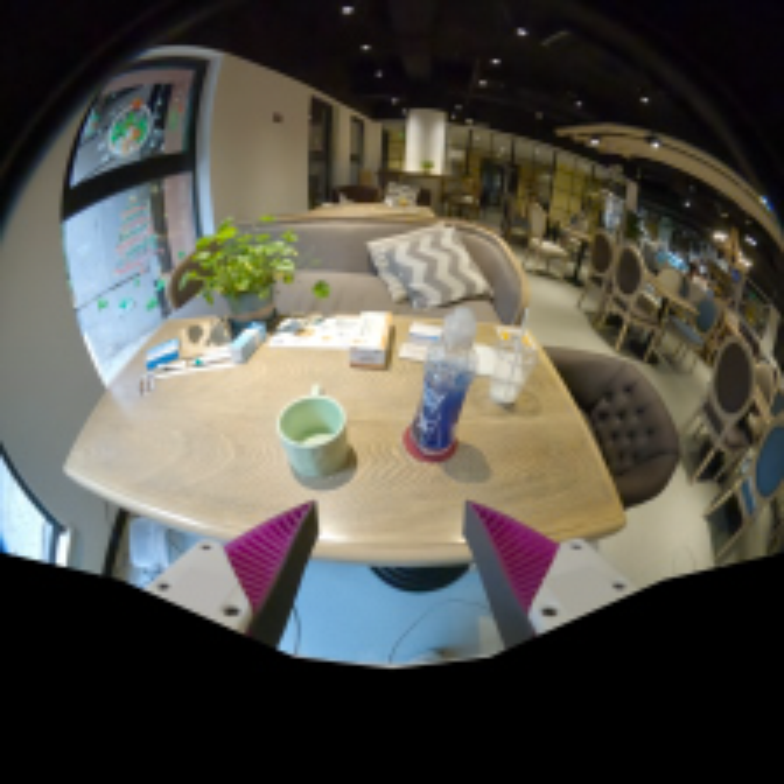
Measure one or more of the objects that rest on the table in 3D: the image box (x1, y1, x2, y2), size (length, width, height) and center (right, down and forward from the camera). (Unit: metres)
light green mug: [276, 385, 350, 476], [0.109, 0.103, 0.079], [-0.117, 0.068, 0.445] m

